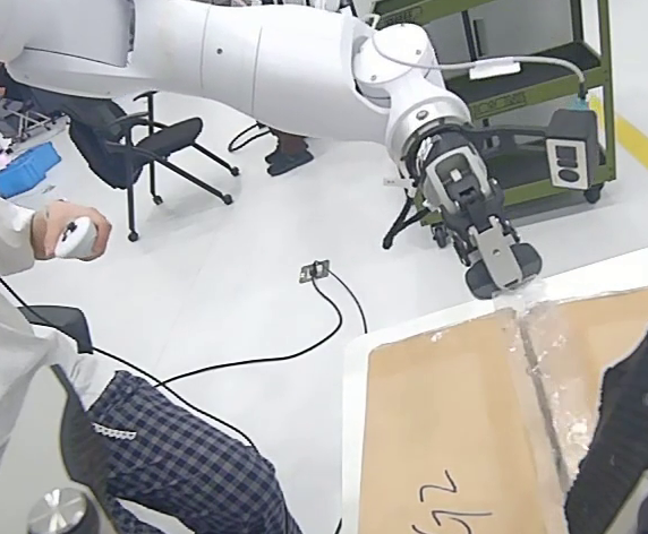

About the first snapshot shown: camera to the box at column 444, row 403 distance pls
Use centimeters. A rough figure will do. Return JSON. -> {"value_cm": 36}
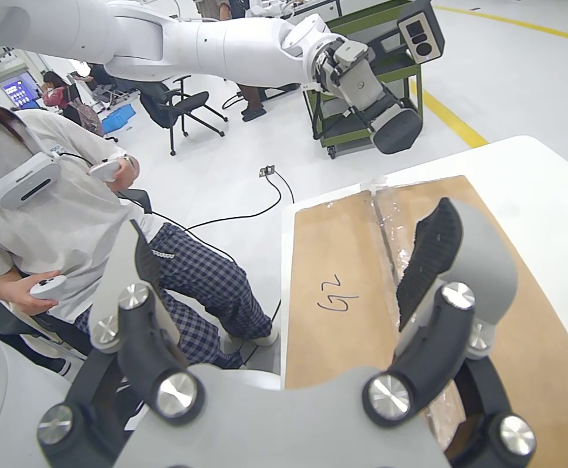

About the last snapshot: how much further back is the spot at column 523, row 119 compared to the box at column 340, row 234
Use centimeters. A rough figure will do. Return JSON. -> {"value_cm": 106}
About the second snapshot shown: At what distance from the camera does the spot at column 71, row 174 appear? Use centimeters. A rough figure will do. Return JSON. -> {"value_cm": 70}
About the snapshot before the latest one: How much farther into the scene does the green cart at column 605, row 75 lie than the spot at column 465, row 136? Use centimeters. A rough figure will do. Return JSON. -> {"value_cm": 98}
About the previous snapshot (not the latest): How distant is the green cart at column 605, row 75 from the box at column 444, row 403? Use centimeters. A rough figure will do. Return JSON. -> {"value_cm": 144}
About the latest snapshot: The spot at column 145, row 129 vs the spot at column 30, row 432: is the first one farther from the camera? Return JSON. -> {"value": true}
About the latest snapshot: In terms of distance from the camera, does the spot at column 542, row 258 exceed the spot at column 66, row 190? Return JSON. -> {"value": false}
